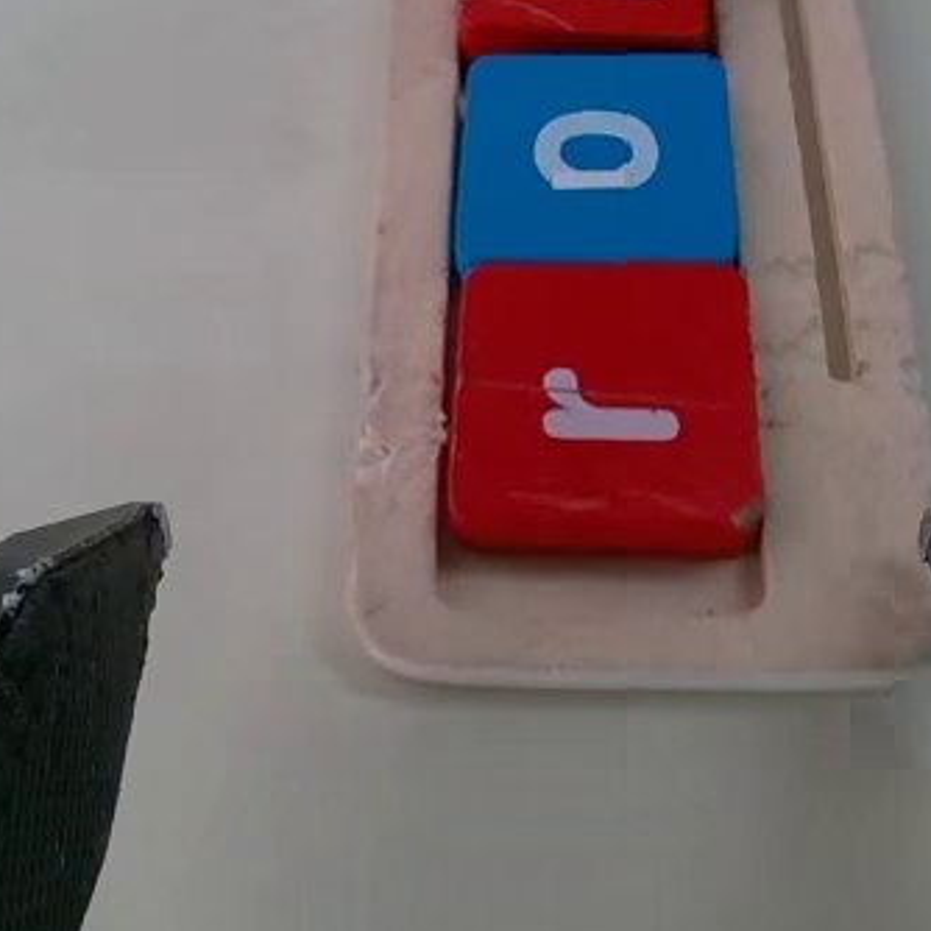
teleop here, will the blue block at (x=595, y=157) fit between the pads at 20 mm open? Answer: no
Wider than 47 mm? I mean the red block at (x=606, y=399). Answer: no
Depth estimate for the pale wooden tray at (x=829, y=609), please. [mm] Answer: 112
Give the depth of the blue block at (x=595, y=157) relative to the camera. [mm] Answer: 131
